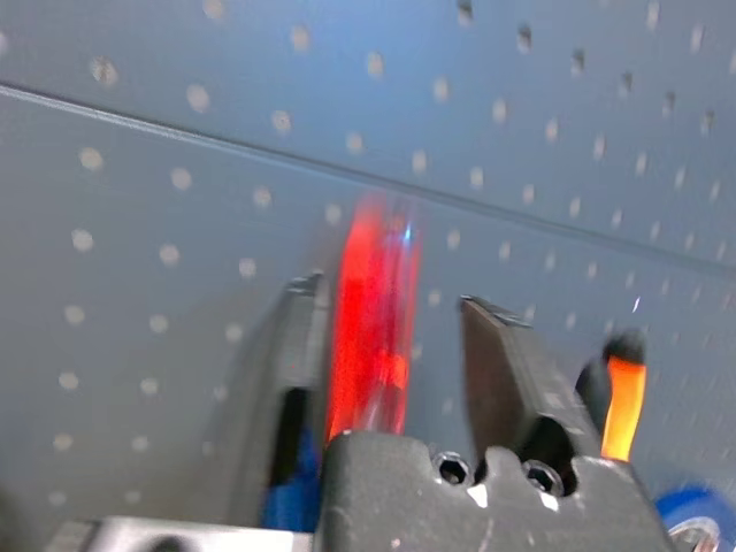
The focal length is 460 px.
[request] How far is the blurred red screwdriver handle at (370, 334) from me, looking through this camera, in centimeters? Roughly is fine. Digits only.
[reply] 17
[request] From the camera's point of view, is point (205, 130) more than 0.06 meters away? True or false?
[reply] true
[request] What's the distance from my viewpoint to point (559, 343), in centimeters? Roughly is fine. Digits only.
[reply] 20
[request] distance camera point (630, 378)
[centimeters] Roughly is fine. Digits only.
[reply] 22
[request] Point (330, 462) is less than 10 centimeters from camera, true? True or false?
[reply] true
